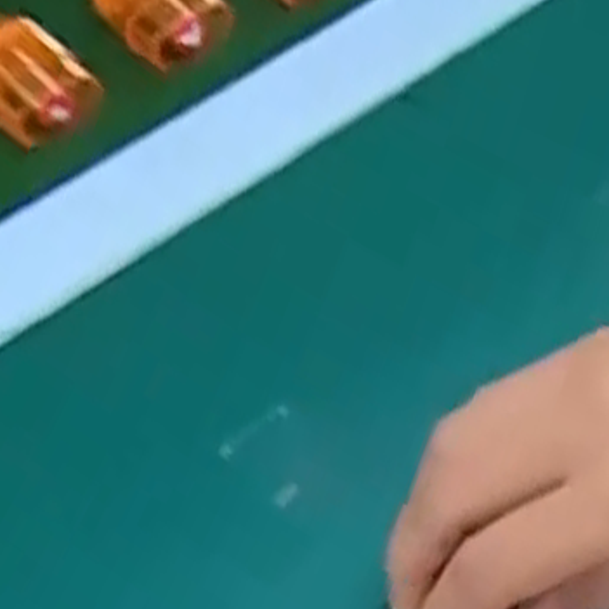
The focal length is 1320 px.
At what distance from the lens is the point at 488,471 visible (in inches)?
12.11

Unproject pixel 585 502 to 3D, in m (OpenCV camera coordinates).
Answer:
(0.062, 0.044, 0.289)

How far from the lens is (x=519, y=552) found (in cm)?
29.8

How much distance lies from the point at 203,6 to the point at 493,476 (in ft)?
0.83

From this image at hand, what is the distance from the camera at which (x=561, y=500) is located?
292 millimetres

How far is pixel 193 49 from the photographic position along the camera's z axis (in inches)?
19.33

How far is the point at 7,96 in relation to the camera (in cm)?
48.5

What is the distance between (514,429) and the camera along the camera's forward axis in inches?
12.24

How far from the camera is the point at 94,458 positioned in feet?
1.77

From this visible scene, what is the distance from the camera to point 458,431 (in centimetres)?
32.7

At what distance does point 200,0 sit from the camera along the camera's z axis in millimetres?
498

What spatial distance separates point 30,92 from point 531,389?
0.798ft

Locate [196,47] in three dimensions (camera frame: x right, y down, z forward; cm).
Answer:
(-3.9, -9.3, 49.0)

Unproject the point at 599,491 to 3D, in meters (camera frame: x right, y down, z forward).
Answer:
(0.065, 0.041, 0.288)

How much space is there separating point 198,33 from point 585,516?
0.27m
